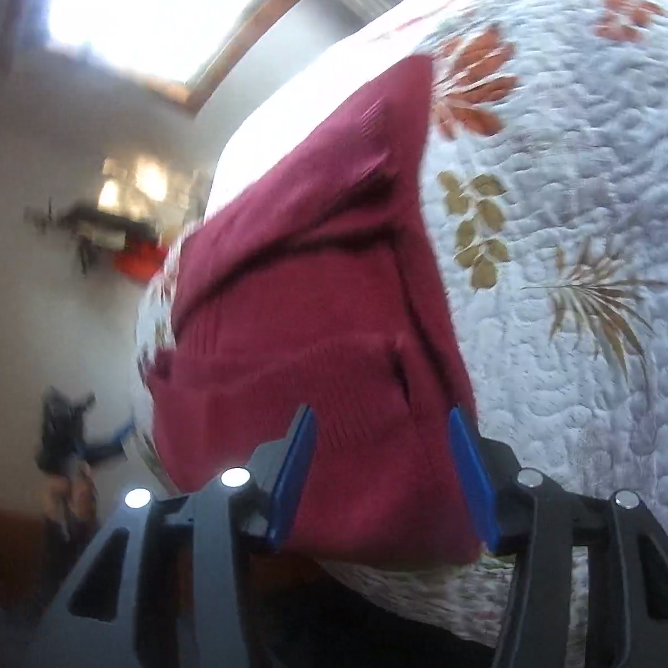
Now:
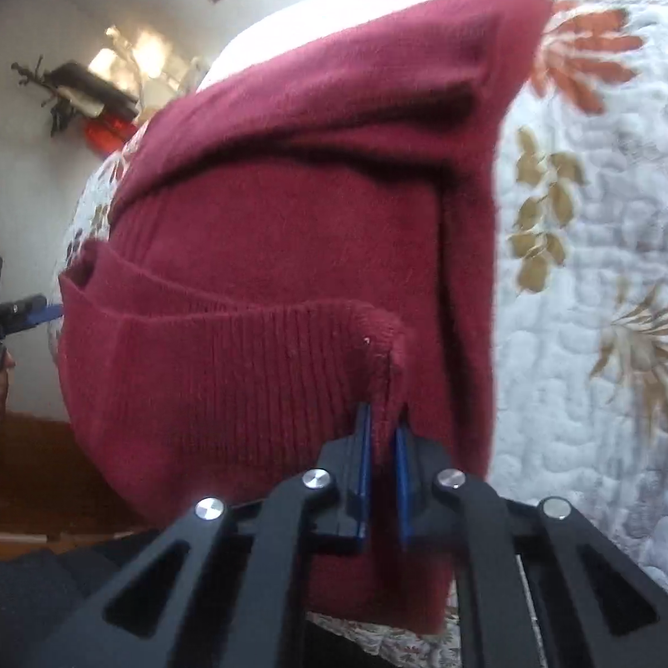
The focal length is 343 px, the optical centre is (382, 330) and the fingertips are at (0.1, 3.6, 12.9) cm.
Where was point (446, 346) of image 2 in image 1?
[422, 343]
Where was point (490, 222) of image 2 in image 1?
[429, 252]
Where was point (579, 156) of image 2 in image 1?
[494, 171]
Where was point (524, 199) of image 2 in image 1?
[458, 224]
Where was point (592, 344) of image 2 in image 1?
[546, 309]
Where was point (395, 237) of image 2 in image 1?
[371, 285]
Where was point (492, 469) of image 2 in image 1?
[486, 423]
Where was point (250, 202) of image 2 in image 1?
[275, 290]
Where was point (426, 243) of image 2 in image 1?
[392, 282]
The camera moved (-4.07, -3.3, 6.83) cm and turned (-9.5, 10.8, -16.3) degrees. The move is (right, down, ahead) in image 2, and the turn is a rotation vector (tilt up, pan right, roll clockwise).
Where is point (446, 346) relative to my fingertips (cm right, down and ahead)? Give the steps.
In image 1: (422, 343)
Lens distortion: small
Corrected for the turn = (422, 343) rotated by (9.5, -10.8, 16.3) degrees = (361, 288)
Parallax in x = 361 - 446 = -85 px
Pixels from centre = 361 - 382 = -21 px
Depth = (focal length * move right - pixels from centre * move ahead) / parallax = (343 * (-4.07) - (-21) * 6.83) / (-85) = (-1396.01 - (-143.43)) / (-85) = -1252.58 / (-85) = 14.7 cm
Right of the camera = (x - centre x) * depth / focal length = (446 - 382) * 14.7 / 343 = 2.7 cm
Down from the camera = (y - centre y) * depth / focal length = (346 - 330) * 14.7 / 343 = 0.7 cm
Offset = (right, down, depth) - fingertips = (2.7, 0.7, 14.7) - (0.1, 3.6, 12.9) = (2.6, -2.9, 1.8) cm
Between the fingers? no
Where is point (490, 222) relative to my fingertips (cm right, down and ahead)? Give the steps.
In image 1: (429, 252)
Lens distortion: too large to triangulate
Estimated depth: about 14.2 cm
Right of the camera: about 4.8 cm
Down from the camera: about -4.8 cm
Offset = (right, down, depth) - fingertips = (4.8, -4.8, 14.2) - (0.1, 3.6, 12.9) = (4.7, -8.4, 1.3) cm
Between the fingers? no
